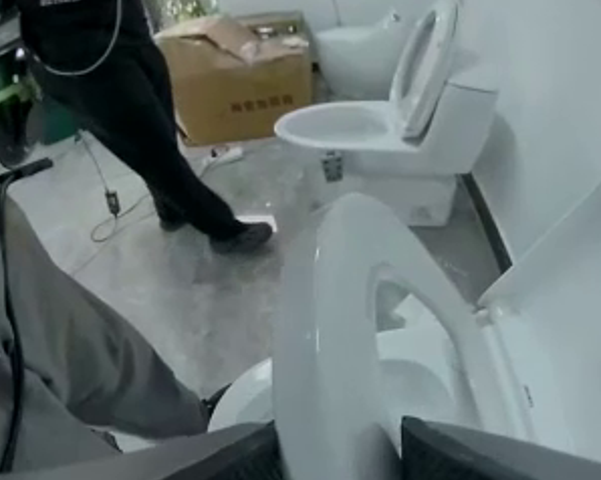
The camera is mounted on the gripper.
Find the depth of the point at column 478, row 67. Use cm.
It's 74.0 centimetres away.
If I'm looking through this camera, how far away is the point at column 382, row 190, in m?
I'd estimate 1.086 metres.
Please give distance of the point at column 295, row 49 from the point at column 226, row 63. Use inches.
Best guess: 14.3 inches.
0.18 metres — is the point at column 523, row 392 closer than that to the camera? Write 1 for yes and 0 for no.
0
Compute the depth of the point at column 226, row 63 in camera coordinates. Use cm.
About 147.6 centimetres from the camera.
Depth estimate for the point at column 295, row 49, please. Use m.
Looks like 1.518 metres.
